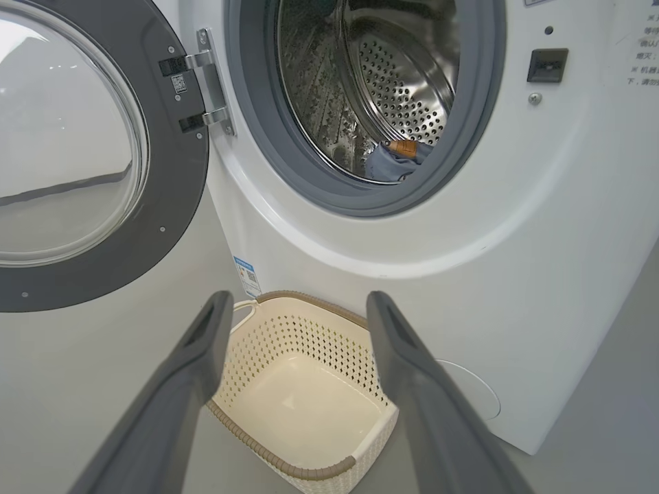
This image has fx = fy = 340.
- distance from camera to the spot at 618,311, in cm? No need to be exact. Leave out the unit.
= 28
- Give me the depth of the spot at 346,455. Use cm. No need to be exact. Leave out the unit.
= 47
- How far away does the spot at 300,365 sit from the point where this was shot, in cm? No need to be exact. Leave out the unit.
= 60
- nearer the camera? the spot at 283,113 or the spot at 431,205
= spot at 431,205
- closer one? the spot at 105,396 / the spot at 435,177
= spot at 435,177
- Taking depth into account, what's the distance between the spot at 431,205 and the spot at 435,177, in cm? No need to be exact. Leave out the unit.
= 3
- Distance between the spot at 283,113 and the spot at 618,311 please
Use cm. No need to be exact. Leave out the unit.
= 44
